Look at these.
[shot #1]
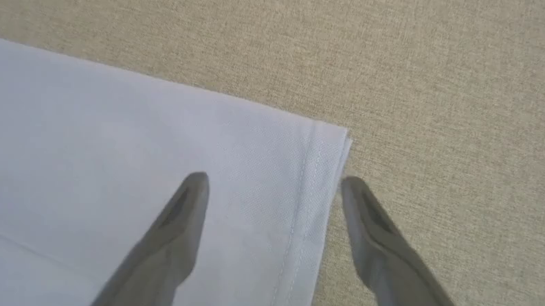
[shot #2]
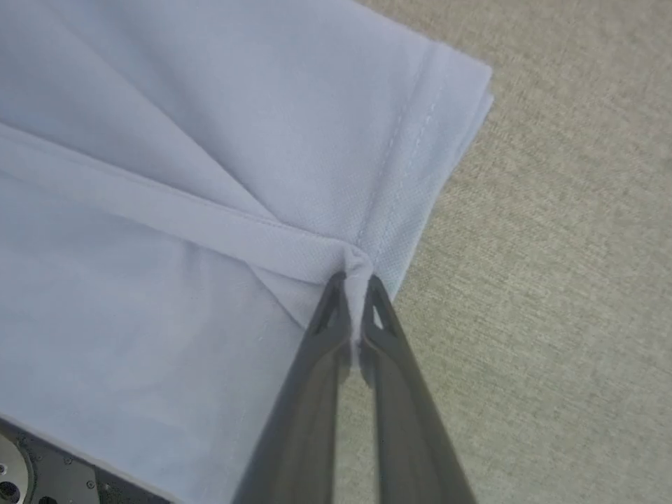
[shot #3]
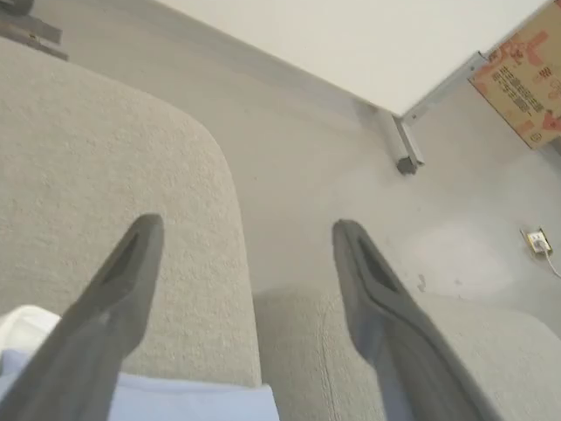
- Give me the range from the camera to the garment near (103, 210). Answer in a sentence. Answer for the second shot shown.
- The distance from the camera to the garment near (103, 210) comes out to 4.5 inches.
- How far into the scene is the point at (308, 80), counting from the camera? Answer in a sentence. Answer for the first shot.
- The point at (308, 80) appears at a camera distance of 7.8 inches.
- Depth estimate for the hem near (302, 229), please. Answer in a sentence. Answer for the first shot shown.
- The distance from the camera to the hem near (302, 229) is 7.0 inches.
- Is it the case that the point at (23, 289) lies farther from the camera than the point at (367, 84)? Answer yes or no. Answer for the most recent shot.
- No
